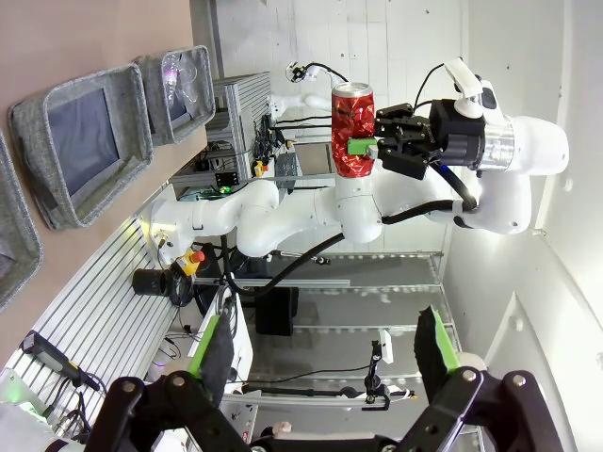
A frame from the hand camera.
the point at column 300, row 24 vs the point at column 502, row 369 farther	The point at column 300, row 24
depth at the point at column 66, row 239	0.49 metres
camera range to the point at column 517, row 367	2.03 metres
